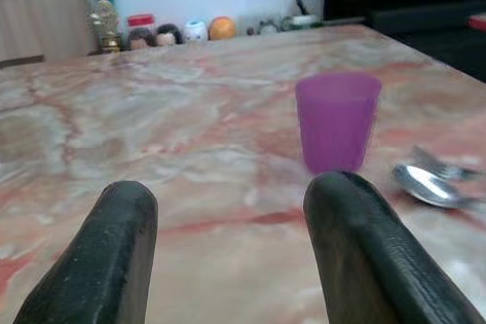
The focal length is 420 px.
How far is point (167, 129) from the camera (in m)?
0.545
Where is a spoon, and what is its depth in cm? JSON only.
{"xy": [430, 188], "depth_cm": 32.7}
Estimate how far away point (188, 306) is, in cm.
27.5
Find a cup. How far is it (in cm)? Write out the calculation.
Location: (334, 114)
Endpoints: (300, 124), (372, 120)
Span in the image = sqrt((372 - 300)^2 + (124 - 120)^2) = 72 px
Real span ≈ 6.2 cm
Depth = focal length * real span / span in the image = 420 * 6.2 / 72 = 36.2 cm
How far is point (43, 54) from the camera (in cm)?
109.3
